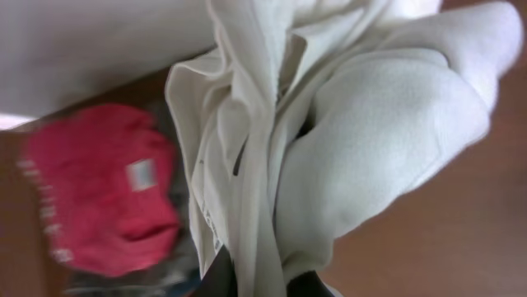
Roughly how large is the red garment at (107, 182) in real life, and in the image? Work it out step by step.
Real size ≈ 22.6 cm
Opposite edges: (83, 111), (137, 269)
Apparent size = sqrt((137 - 83)^2 + (269 - 111)^2) = 167 px
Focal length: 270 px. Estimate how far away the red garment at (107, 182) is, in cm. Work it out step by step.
Distance from the camera = focal length * real size / apparent size = 270 * 22.6 / 167 = 36.5 cm
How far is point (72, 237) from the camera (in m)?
0.355
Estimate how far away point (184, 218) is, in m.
0.341
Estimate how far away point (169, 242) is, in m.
0.330
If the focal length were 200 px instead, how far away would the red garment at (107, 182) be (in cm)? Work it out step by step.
Distance from the camera = focal length * real size / apparent size = 200 * 22.6 / 167 = 27.1 cm
